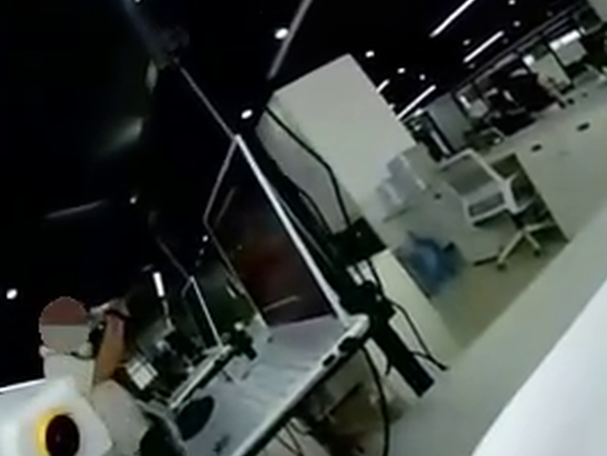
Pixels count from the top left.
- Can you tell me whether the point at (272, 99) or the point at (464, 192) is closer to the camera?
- Measured from the camera, the closer of the point at (272, 99) and the point at (464, 192) is the point at (464, 192).
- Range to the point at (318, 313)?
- The point at (318, 313) sits 0.56 meters from the camera.
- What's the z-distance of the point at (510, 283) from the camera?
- The point at (510, 283) sits 2.77 meters from the camera.
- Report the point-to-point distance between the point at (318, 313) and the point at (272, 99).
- distance from the point at (318, 313) to the point at (272, 99) is roughly 4.46 meters
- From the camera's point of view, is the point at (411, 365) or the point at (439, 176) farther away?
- Depth comparison of the point at (439, 176) and the point at (411, 365): the farther is the point at (439, 176).
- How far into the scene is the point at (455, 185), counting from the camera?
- The camera sees the point at (455, 185) at a depth of 3.34 meters.
